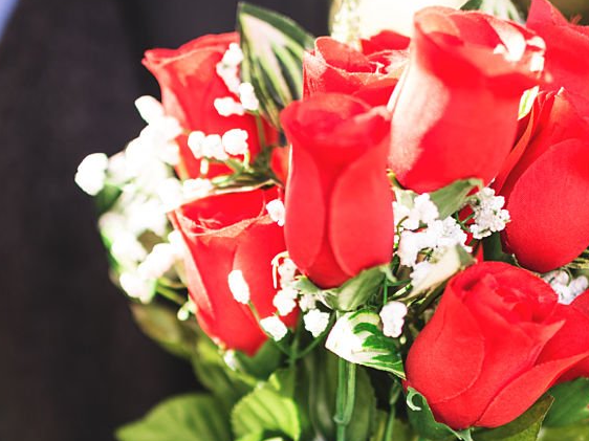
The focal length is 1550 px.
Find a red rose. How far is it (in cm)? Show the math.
Pixel: (496, 347)
Edge pixels: (420, 392), (575, 306)
Apparent size = sqrt((575 - 420)^2 + (392 - 306)^2) = 177 px
True size: about 6.6 cm
Depth = focal length * true size / apparent size = 1550 * 6.6 / 177 = 57.8 cm
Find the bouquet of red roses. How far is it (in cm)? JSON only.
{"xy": [389, 321], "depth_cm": 58.7}
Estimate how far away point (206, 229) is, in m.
0.616
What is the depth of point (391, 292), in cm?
60.7
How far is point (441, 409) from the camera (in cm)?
60.8
